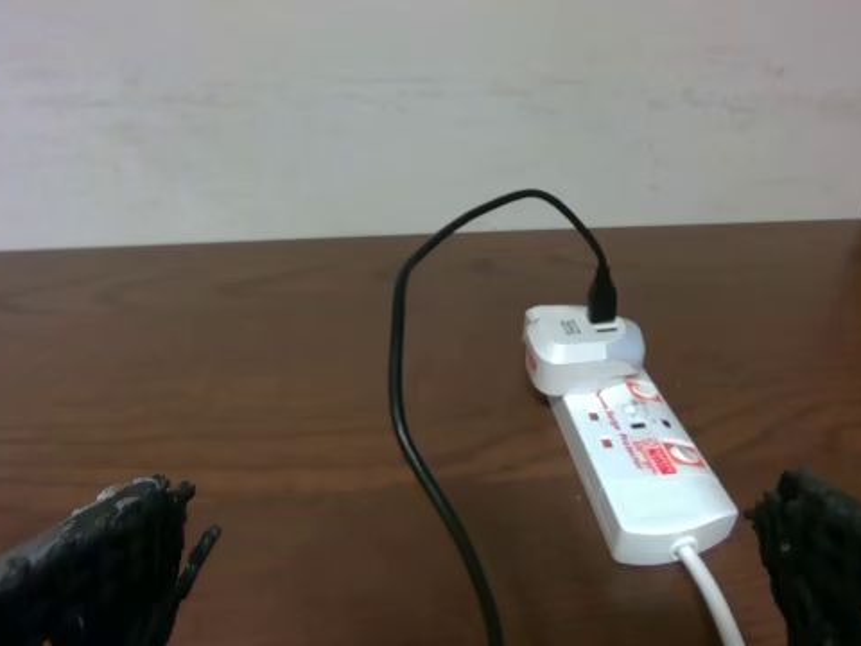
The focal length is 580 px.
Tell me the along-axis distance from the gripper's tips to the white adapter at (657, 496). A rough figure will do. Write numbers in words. fifteen centimetres
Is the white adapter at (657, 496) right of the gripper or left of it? right
